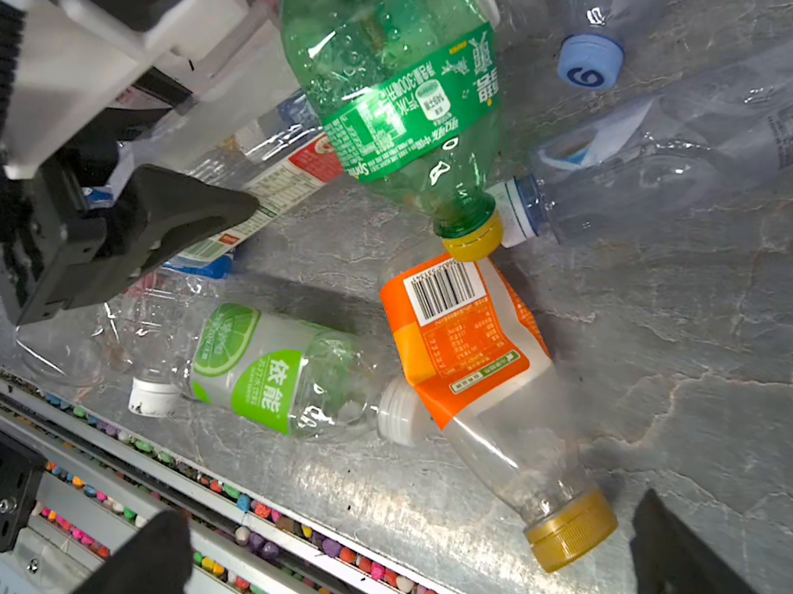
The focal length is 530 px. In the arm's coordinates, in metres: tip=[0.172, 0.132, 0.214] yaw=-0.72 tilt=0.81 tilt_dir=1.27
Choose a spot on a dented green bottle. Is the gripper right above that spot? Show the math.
Dented green bottle: pixel (385, 55)
Spot straight below the gripper: (560, 435)
Error right in the picture: about -0.030 m
Error up in the picture: about 0.132 m
Picture right, in the arm's axes = (cos(yaw), sin(yaw)) = (cos(-0.72), sin(-0.72)) = (0.752, -0.659)
Picture up, in the arm's axes = (-sin(yaw), cos(yaw)) = (0.659, 0.752)
Move = error right * picture right + error up * picture up = -0.030 * (0.752, -0.659) + 0.132 * (0.659, 0.752) = (0.064, 0.119) m
New position = tip + move = (0.172, 0.132) + (0.064, 0.119) = (0.236, 0.251) m
Distance to move = sqrt(0.064^2 + 0.119^2) = 0.135 m
Lined up (within 0.02 m)? 0.135 >= 0.02, so no
